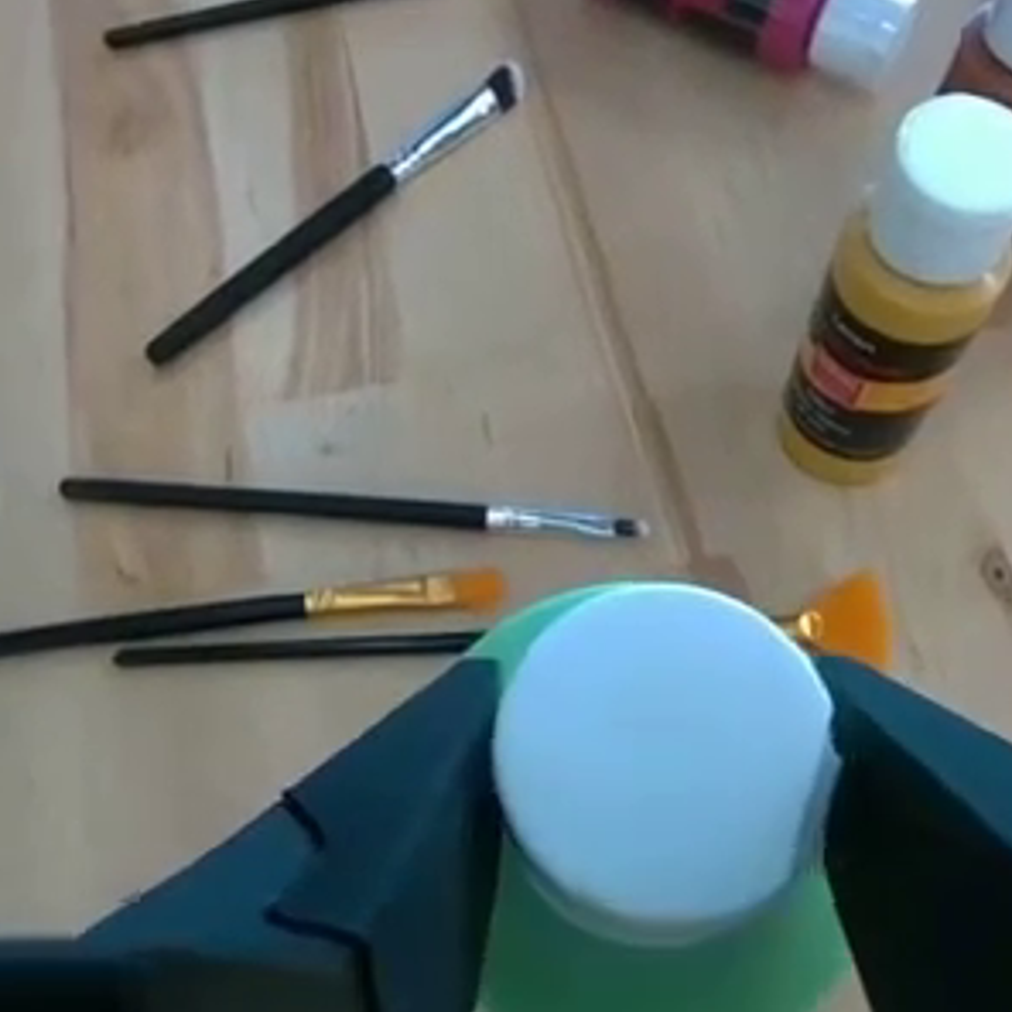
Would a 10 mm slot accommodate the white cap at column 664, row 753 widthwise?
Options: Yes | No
No
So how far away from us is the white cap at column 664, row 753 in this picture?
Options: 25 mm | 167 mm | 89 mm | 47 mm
89 mm
